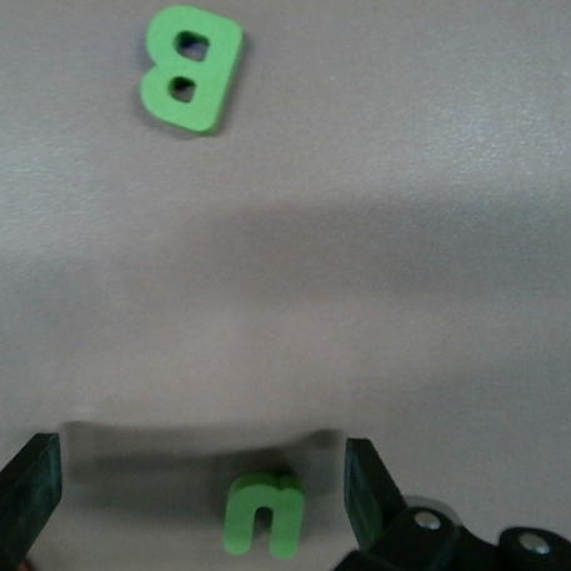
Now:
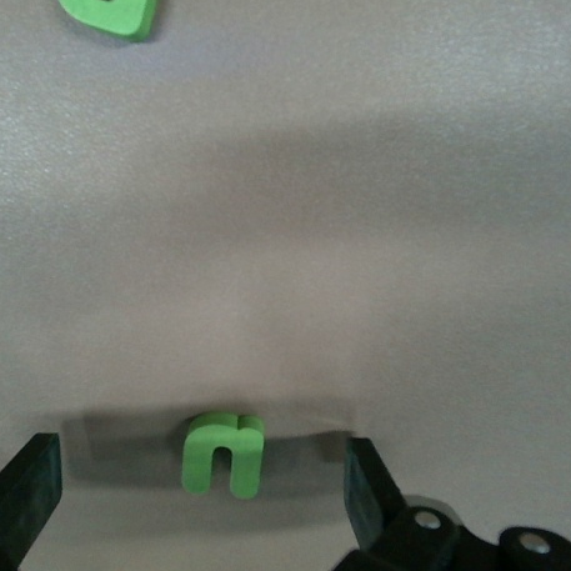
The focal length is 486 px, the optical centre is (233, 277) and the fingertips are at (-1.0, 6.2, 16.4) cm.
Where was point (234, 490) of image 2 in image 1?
[274, 550]
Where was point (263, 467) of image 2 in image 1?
[303, 529]
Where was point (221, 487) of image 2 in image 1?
[262, 548]
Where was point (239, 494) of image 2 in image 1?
[279, 554]
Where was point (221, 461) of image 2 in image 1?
[263, 523]
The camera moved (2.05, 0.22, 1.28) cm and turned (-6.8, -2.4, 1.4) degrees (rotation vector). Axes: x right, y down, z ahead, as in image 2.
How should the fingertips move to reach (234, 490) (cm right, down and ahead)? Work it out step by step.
In image 1: (274, 550)
Lens distortion: small
With the camera's turn undone = (274, 550) rotated by (6.8, 2.4, -1.4) degrees = (297, 478)
Shift in x = 297 - 234 = 63 px
Pixels from centre = 297 - 233 = 64 px
Depth = (focal length * move right - pixels from centre * move ahead) / shift = (486 * 2.05 - 64 * 1.28) / 63 = (996.3 - 81.92) / 63 = 914.38 / 63 = 14.5 cm
Right of the camera = (x - centre x) * depth / focal length = (234 - 233) * 14.5 / 486 = 0.0 cm
Down from the camera = (y - centre y) * depth / focal length = (490 - 277) * 14.5 / 486 = 6.4 cm
Offset = (right, down, depth) - fingertips = (0.0, 6.4, 14.5) - (-1.0, 6.2, 16.4) = (1.0, 0.2, -1.9) cm
If I closed now, would that point be between the fingertips? yes
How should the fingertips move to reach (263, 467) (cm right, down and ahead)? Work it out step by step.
In image 1: (303, 529)
Lens distortion: small
With the camera's turn undone = (303, 529) rotated by (6.8, 2.4, -1.4) degrees = (325, 459)
Shift in x = 325 - 263 = 62 px
Pixels from centre = 325 - 233 = 92 px
Depth = (focal length * move right - pixels from centre * move ahead) / shift = (486 * 2.05 - 92 * 1.28) / 62 = (996.3 - 117.76) / 62 = 878.54 / 62 = 14.2 cm
Right of the camera = (x - centre x) * depth / focal length = (263 - 233) * 14.2 / 486 = 0.9 cm
Down from the camera = (y - centre y) * depth / focal length = (467 - 277) * 14.2 / 486 = 5.6 cm
Offset = (right, down, depth) - fingertips = (0.9, 5.6, 14.2) - (-1.0, 6.2, 16.4) = (1.9, -0.6, -2.2) cm
If I closed now, would that point be between the fingertips? yes
